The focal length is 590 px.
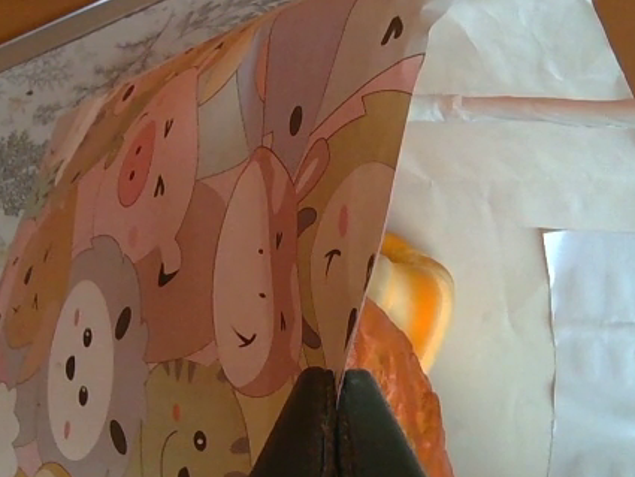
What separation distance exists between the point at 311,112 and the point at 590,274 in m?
0.144

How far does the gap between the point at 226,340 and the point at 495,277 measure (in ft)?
0.413

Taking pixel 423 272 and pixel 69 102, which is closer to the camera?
pixel 423 272

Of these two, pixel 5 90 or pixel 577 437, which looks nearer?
pixel 577 437

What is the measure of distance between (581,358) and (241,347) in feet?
0.484

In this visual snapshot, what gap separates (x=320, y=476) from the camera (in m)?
0.064

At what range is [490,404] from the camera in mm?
216

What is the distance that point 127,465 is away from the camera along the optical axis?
5.29 inches

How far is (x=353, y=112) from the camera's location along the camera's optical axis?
10.4cm

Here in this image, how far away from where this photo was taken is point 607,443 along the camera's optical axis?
0.209m

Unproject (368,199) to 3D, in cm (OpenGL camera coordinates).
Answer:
(0.8, 0.6, -9.5)

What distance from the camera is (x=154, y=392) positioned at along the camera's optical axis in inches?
5.24

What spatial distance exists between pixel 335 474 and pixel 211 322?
6.0 cm

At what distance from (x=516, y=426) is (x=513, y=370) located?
20 mm

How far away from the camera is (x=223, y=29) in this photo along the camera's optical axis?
41.5cm

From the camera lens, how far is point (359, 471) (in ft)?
0.209

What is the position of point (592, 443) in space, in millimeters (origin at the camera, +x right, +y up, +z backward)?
(98, -73, -211)

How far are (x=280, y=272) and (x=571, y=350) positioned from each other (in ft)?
0.478

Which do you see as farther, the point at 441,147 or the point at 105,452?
the point at 441,147

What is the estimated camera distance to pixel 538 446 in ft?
0.705

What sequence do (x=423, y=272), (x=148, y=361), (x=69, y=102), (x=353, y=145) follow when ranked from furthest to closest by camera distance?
1. (x=69, y=102)
2. (x=423, y=272)
3. (x=148, y=361)
4. (x=353, y=145)

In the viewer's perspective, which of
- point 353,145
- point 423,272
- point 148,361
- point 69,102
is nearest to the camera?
point 353,145

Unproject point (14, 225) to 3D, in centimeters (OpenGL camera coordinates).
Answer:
(-20.4, 0.9, -39.3)
